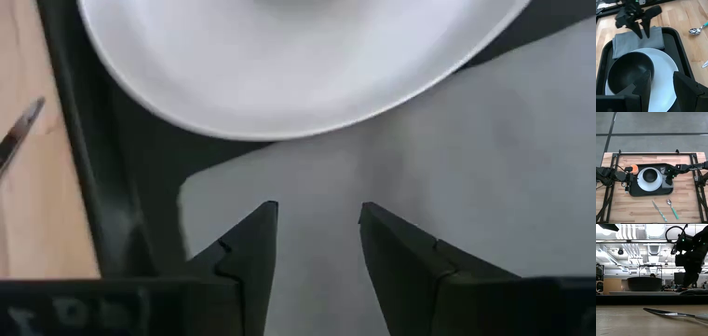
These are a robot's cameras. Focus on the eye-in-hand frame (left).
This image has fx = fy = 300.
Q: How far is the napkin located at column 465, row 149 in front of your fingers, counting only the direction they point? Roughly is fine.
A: 3 centimetres
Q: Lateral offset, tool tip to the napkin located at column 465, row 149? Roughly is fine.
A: Right by 6 centimetres
